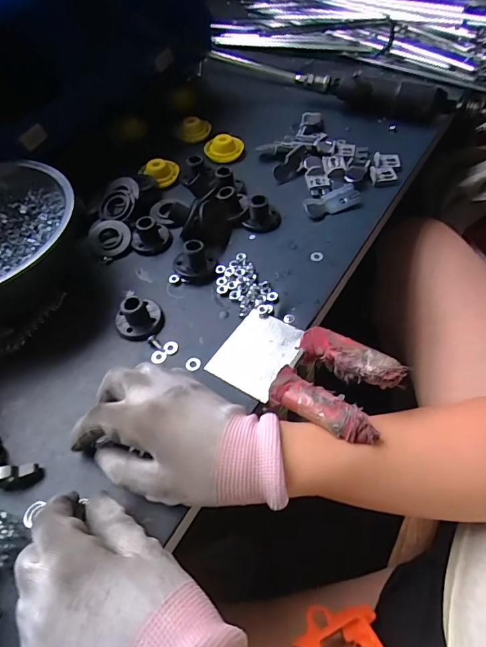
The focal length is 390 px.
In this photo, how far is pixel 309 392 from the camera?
27.8cm

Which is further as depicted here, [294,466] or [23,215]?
[23,215]

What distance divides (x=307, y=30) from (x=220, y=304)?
1.799 feet

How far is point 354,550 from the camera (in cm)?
38.7

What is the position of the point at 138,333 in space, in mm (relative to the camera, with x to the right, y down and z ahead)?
(-93, 9, 351)

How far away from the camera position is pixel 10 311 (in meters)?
0.36

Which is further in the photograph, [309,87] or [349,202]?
[309,87]

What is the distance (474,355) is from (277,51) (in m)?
0.58

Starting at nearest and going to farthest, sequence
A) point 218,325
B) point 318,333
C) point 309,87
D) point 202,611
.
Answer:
1. point 202,611
2. point 318,333
3. point 218,325
4. point 309,87

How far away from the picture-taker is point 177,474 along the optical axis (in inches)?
9.38

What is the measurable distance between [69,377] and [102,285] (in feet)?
0.34

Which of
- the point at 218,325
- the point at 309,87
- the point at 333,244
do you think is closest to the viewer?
the point at 218,325

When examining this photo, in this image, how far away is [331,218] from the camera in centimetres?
43.1

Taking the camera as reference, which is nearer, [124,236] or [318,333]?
[318,333]

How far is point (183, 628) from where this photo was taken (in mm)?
183

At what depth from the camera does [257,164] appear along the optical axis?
1.620 ft

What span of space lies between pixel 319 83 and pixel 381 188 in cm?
20.7

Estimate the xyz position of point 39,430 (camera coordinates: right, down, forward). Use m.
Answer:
(-0.160, 0.084, 0.308)

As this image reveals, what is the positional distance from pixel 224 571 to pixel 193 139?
0.51 meters

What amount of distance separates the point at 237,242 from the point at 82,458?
0.824 ft

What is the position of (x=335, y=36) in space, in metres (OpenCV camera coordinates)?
(0.149, -0.463, 0.633)

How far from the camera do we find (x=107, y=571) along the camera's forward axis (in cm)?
19.2

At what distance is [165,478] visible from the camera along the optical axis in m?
0.24
